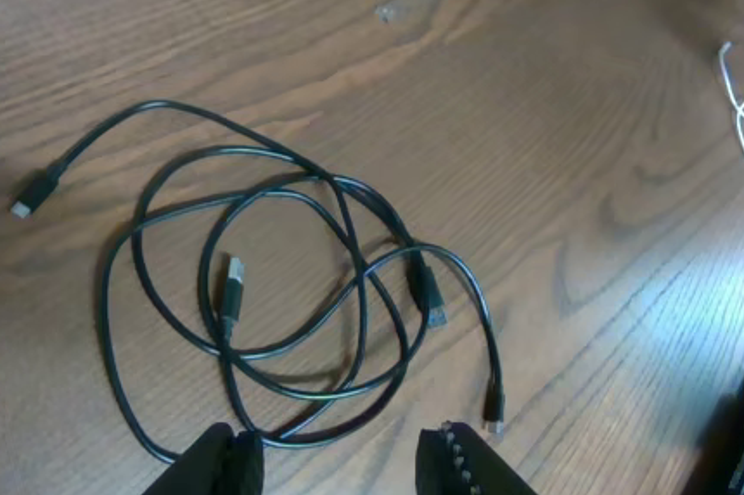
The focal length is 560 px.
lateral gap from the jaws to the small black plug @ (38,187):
6.1 inches left.
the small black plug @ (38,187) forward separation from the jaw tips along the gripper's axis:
8.0 inches.
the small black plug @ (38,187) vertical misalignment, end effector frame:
0.9 inches down.
